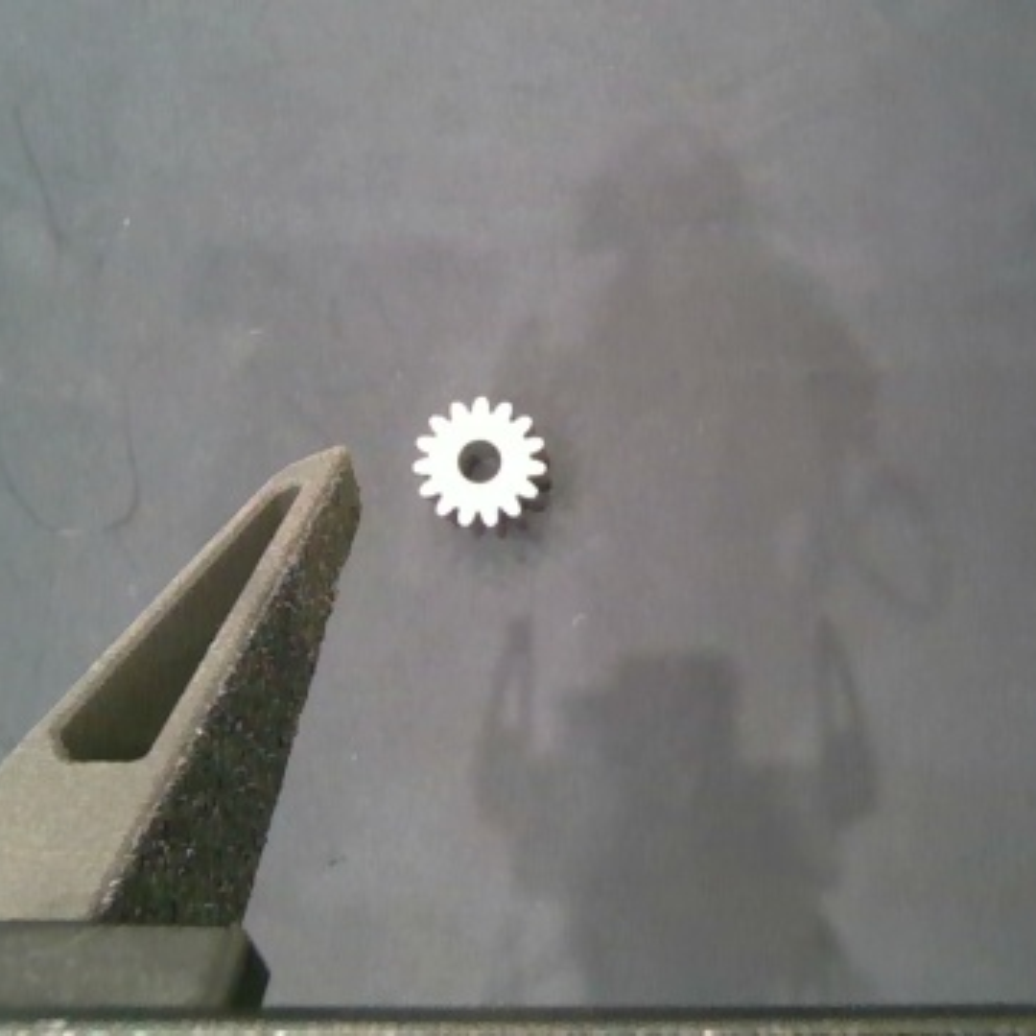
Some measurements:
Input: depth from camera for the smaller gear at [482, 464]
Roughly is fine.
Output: 32 cm
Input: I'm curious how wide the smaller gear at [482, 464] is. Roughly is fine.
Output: 4 cm
